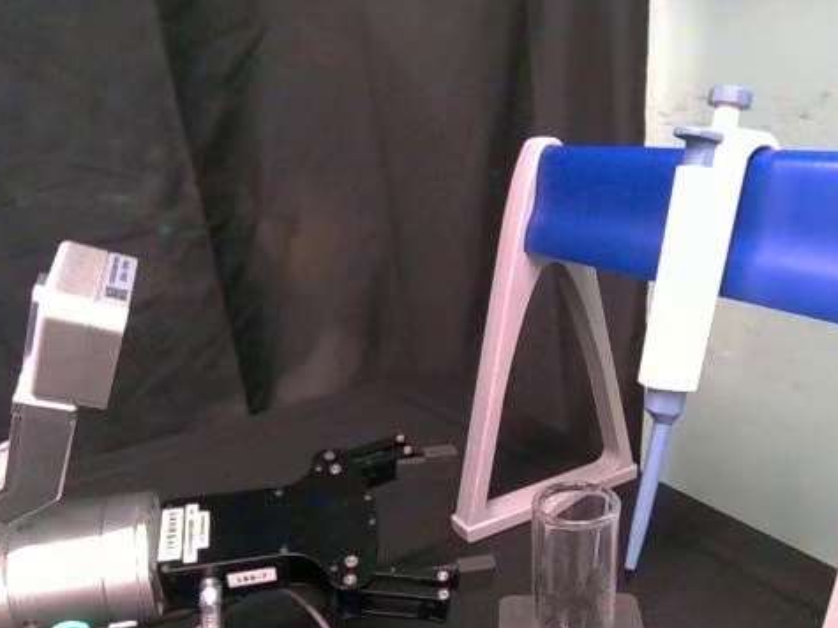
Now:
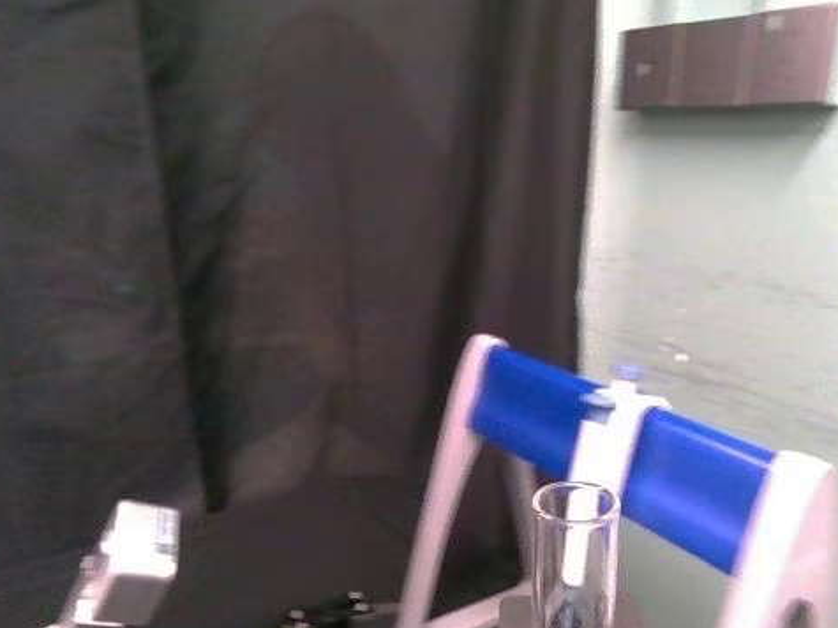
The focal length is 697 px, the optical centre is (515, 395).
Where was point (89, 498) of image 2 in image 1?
[121, 402]
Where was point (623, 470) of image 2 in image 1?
[730, 231]
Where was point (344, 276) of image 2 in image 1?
[378, 142]
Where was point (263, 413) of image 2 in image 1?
[301, 303]
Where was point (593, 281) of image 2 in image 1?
[658, 141]
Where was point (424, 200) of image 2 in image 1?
[460, 49]
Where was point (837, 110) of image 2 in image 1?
out of view
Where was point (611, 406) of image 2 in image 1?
[716, 138]
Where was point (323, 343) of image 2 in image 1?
[360, 221]
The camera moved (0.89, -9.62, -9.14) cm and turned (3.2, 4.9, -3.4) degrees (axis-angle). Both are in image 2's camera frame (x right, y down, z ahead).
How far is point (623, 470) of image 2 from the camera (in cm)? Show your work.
Same point in image 1: (730, 231)
Lens distortion: small
Corrected for the turn = (730, 231) rotated by (-3.2, -4.9, 3.4) degrees = (672, 286)
Shift in y = 286 - 470 = -184 px
Pixels from centre = 286 - 395 = -109 px
Depth = (focal length * move down - pixels from centre * move ahead) / shift = (697 * (-9.62) - (-109) * (-9.14)) / (-184) = (-6705.14 - 996.26) / (-184) = -7701.4 / (-184) = 41.9 cm
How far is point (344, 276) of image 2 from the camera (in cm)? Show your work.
Same point in image 1: (378, 142)
Lens distortion: small
Corrected for the turn = (378, 142) rotated by (-3.2, -4.9, 3.4) degrees = (332, 171)
Shift in y = 171 - 276 = -105 px
Pixels from centre = 171 - 395 = -224 px
Depth = (focal length * move down - pixels from centre * move ahead) / shift = (697 * (-9.62) - (-224) * (-9.14)) / (-105) = (-6705.14 - 2047.36) / (-105) = -8752.5 / (-105) = 83.4 cm
